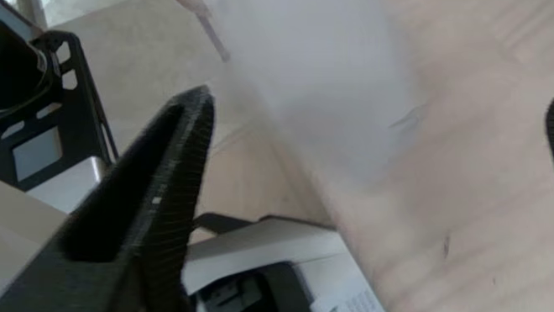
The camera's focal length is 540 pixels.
Measured from the camera, the farther of pixel (420, 299) and pixel (205, 274) is pixel (205, 274).
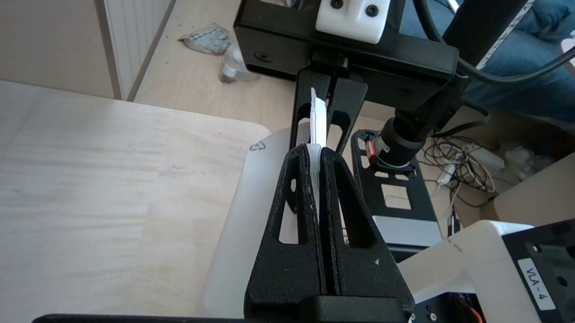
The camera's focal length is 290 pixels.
Measured from the camera, the farther of pixel (496, 191) and pixel (531, 244) is pixel (496, 191).
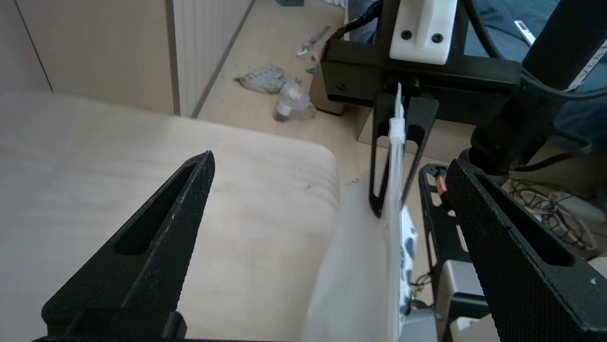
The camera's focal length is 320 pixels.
Measured from the camera, the farther of pixel (38, 229) and pixel (361, 57) is pixel (38, 229).
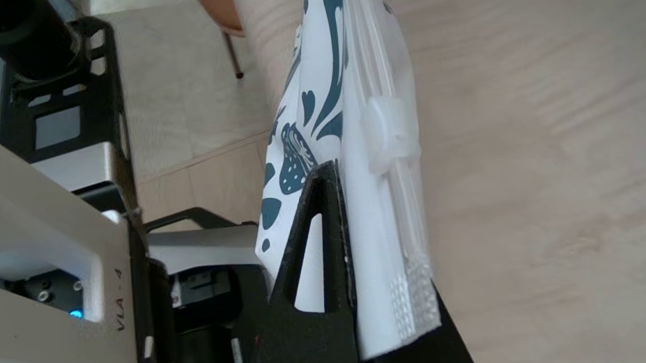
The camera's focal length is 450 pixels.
Measured from the camera, the farther of pixel (111, 150) and pixel (194, 305) is pixel (194, 305).
